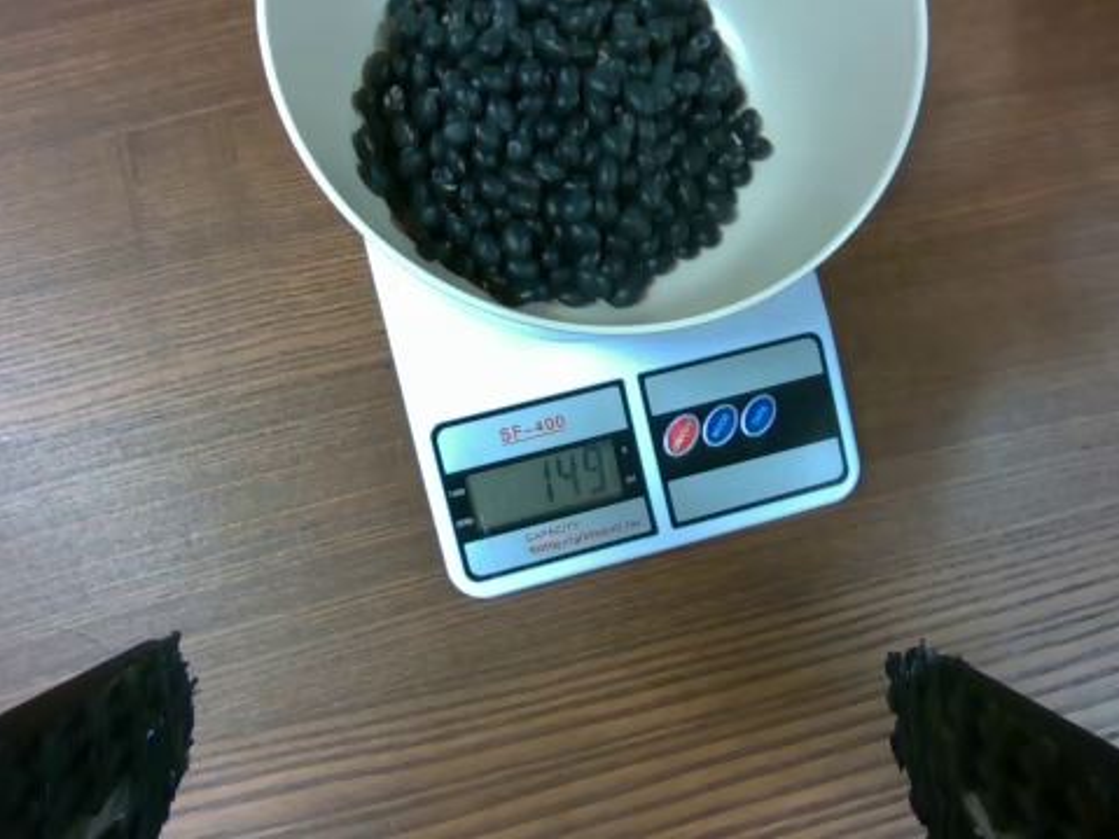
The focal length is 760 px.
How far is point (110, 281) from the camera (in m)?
0.270
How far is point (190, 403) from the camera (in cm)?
27.0
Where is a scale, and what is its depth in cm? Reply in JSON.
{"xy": [613, 445], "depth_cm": 26.2}
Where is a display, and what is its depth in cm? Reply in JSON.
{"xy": [529, 489], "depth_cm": 26.0}
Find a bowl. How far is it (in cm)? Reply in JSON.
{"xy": [830, 52], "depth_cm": 22.6}
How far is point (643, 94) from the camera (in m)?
0.232
